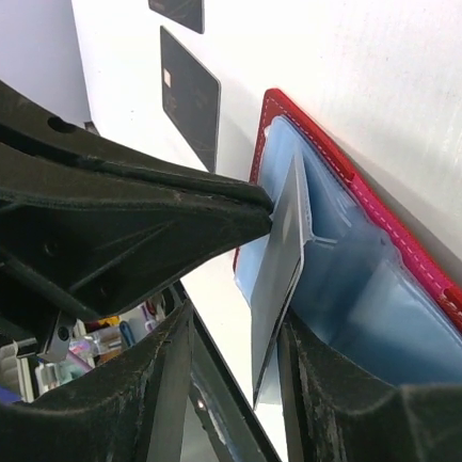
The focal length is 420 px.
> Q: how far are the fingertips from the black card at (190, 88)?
The separation between the fingertips and the black card at (190, 88) measures 14.2 centimetres.
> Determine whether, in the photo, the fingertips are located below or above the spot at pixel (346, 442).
In the photo, the fingertips are above the spot at pixel (346, 442).
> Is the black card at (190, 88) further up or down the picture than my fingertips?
The black card at (190, 88) is further up in the picture.
